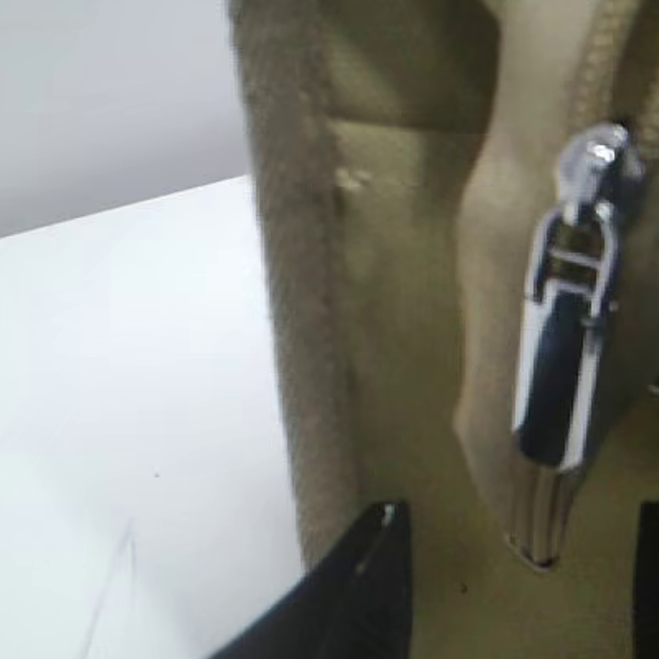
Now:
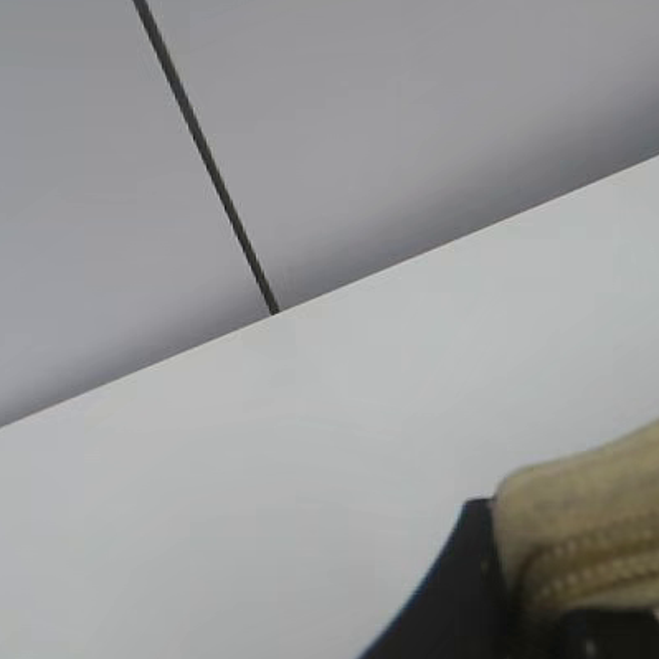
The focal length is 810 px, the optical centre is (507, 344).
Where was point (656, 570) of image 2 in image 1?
moved
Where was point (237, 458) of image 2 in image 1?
out of view
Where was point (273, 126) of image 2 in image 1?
out of view
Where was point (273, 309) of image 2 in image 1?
out of view
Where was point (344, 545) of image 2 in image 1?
out of view
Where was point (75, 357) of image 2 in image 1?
out of view
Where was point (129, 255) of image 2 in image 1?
out of view
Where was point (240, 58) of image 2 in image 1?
out of view
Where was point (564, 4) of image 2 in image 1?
out of view
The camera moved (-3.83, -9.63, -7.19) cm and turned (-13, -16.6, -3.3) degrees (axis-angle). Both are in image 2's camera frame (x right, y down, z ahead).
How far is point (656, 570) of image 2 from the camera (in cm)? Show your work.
Match in image 1: it moved, so can't triangulate
Estimated depth: about 8.9 cm
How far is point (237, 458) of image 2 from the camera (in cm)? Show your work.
Match in image 1: out of view, so can't triangulate
Estimated depth: about 38.2 cm
